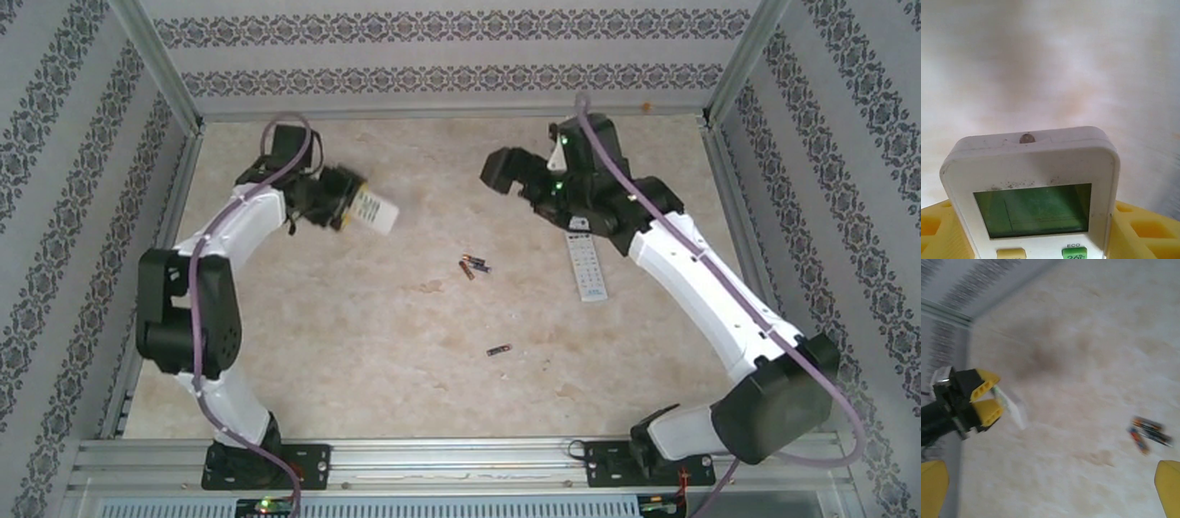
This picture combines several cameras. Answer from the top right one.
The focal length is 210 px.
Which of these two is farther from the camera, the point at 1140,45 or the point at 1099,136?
the point at 1140,45

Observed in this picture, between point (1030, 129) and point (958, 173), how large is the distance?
170 millimetres

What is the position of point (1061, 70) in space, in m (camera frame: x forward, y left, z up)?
(0.228, -0.012, 0.063)

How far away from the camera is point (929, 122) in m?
0.154

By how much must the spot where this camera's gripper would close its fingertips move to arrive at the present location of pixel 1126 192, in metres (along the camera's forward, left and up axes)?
(0.413, -0.183, -0.112)

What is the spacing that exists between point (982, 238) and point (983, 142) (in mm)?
28

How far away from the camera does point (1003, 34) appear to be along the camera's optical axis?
0.557ft

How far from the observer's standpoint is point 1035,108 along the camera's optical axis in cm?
22.2

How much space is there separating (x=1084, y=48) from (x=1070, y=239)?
210 millimetres

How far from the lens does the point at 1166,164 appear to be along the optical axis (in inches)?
25.86

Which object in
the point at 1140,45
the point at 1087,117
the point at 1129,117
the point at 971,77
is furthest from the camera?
the point at 1129,117

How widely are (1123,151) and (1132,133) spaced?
0.038 metres

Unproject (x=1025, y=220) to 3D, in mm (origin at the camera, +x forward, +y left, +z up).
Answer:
(71, 8, -31)

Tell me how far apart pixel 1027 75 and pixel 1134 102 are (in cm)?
23.3

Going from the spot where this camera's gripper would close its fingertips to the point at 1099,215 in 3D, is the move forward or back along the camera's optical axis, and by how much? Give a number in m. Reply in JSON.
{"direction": "back", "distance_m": 0.021}

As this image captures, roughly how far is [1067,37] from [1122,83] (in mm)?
137

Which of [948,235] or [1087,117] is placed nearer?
[948,235]

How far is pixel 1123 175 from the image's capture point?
0.457m

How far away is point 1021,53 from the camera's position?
187mm

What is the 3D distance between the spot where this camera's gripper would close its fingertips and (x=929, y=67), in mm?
121

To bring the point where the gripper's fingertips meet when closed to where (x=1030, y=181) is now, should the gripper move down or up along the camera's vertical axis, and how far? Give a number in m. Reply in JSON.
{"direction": "up", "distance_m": 0.020}

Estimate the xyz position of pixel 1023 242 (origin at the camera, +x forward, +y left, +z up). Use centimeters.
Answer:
(7.6, 1.0, -4.1)

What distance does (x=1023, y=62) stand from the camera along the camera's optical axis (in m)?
0.192

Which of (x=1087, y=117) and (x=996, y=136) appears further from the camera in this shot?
(x=1087, y=117)

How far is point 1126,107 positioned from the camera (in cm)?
35.6

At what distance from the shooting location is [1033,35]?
0.622ft

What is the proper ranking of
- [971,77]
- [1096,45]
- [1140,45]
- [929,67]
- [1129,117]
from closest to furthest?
1. [929,67]
2. [971,77]
3. [1096,45]
4. [1140,45]
5. [1129,117]
